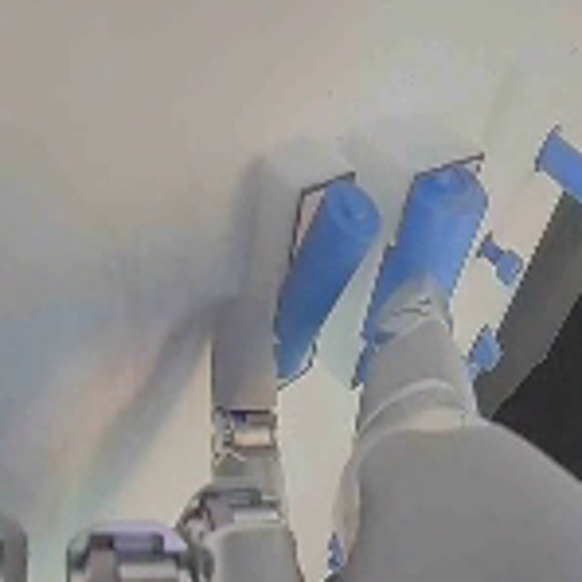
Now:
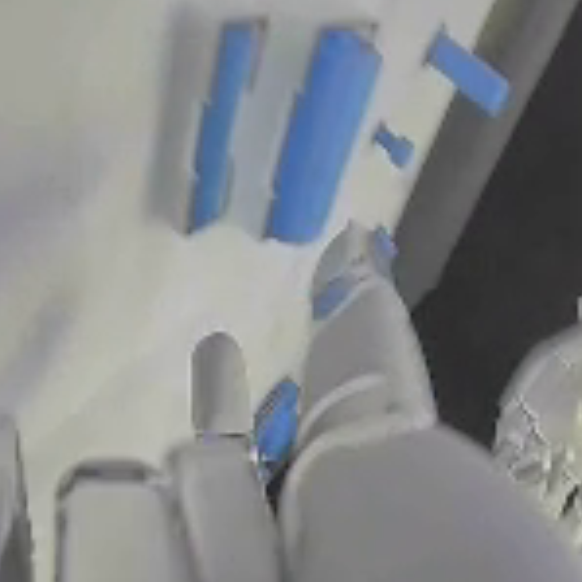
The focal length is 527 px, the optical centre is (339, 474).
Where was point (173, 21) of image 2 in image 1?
[250, 185]
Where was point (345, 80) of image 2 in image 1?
[444, 218]
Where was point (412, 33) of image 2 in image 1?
[521, 140]
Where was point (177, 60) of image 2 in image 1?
[255, 219]
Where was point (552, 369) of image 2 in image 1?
out of view
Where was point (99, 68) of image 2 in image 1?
[164, 242]
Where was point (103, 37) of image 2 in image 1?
[166, 210]
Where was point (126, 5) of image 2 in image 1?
[191, 174]
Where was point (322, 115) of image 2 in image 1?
[417, 268]
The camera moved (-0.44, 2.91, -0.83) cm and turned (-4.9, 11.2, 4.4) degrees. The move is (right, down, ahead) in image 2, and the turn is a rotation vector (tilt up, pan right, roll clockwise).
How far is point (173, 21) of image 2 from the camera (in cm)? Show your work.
Match in image 1: (250, 185)
Lens distortion: too large to triangulate
Estimated depth ≈ 10.4 cm
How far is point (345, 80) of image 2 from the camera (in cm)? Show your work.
Match in image 1: (444, 218)
Lens distortion: too large to triangulate
Estimated depth ≈ 13.8 cm
